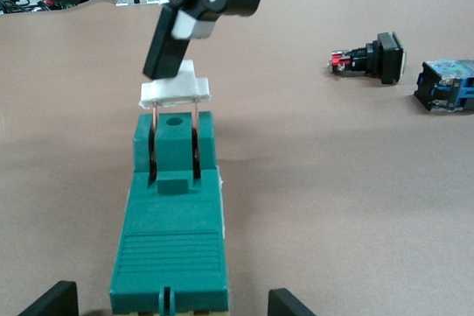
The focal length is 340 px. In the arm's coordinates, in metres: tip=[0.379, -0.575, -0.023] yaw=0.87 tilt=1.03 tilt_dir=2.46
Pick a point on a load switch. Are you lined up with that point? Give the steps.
Load switch: pixel (173, 235)
Spot straight below the gripper: (175, 297)
Error right in the picture ≈ 0.004 m
Error up in the picture ≈ 0.000 m
Picture right, in the arm's axes = (cos(yaw), sin(yaw)) = (cos(0.87), sin(0.87)) = (0.645, 0.764)
Picture up, in the arm's axes = (-sin(yaw), cos(yaw)) = (-0.764, 0.645)
Move = error right × picture right + error up × picture up = 0.004 × (0.645, 0.764) + 0.000 × (-0.764, 0.645) = (0.003, 0.003) m
Goal = tip + move = (0.379, -0.575) + (0.003, 0.003) = (0.382, -0.572) m
Distance to move = √(0.003² + 0.003²) = 0.004 m
Lined up (within 0.02 m)? 0.004 < 0.02, so yes
